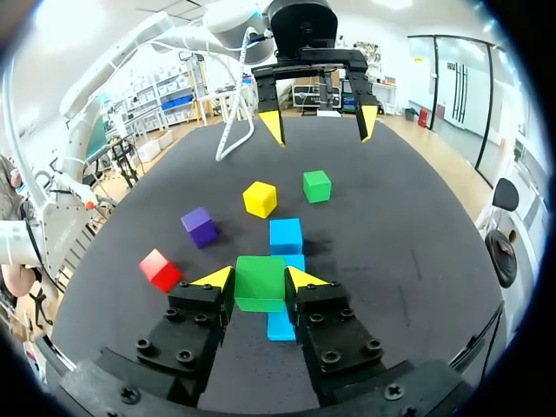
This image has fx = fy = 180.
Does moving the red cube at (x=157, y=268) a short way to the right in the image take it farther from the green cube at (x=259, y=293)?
No
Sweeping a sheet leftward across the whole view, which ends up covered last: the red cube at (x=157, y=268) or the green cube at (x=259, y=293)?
The red cube
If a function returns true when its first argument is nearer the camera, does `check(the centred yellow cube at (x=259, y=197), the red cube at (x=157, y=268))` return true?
No
